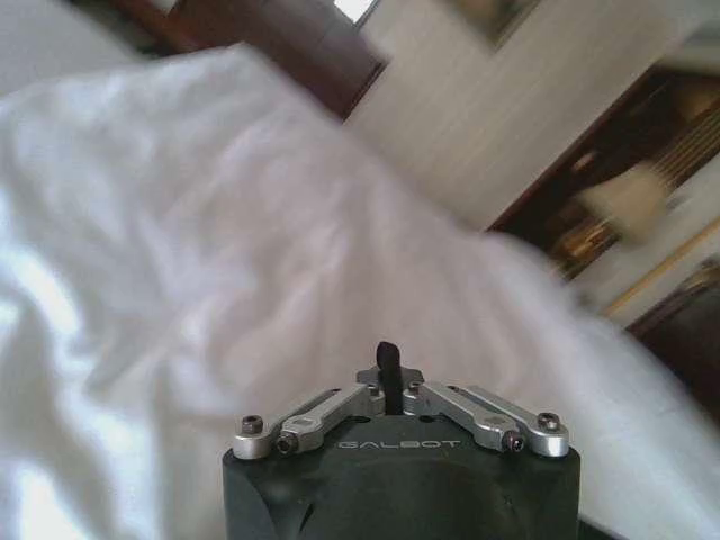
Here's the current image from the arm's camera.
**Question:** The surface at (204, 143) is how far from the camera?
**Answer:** approximately 0.65m

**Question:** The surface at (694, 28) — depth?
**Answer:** approximately 3.07m

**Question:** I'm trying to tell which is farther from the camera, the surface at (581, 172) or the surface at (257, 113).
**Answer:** the surface at (581, 172)

